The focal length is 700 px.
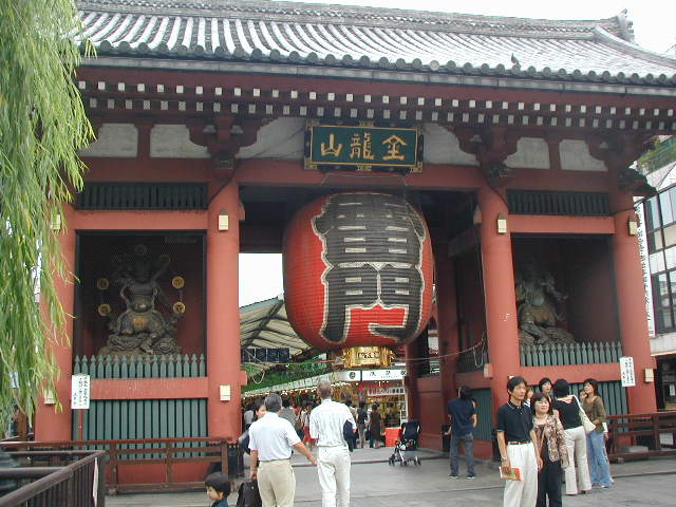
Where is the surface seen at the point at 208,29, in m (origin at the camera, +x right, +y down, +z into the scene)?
(-2.59, -4.50, 14.03)

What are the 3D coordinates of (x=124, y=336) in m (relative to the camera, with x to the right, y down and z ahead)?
(-3.45, 1.34, 11.30)

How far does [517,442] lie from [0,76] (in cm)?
507

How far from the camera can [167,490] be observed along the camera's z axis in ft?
31.5

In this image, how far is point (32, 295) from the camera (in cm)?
459

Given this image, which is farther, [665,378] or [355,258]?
[665,378]

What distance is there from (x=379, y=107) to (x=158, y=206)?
12.0ft

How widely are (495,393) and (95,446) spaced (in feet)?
19.7

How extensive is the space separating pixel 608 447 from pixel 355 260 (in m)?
5.10

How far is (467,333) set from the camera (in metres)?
13.6

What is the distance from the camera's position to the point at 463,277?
14.1 meters

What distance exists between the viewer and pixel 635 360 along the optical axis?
1166 cm

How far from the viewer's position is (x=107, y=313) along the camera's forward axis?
38.2 feet

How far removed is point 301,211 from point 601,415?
17.7 ft

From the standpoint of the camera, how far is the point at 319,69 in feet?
31.3

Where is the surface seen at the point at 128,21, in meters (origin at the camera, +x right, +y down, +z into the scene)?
(-4.23, -4.68, 14.13)

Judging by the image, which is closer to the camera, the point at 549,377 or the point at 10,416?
the point at 10,416

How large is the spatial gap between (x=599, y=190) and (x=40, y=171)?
992cm

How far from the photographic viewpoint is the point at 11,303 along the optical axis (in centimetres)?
446

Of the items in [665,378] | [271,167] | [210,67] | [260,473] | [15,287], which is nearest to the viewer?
[15,287]

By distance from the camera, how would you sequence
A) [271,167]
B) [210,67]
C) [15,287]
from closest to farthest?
[15,287] → [210,67] → [271,167]

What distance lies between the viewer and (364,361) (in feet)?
35.1

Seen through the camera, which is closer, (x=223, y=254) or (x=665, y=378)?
(x=223, y=254)
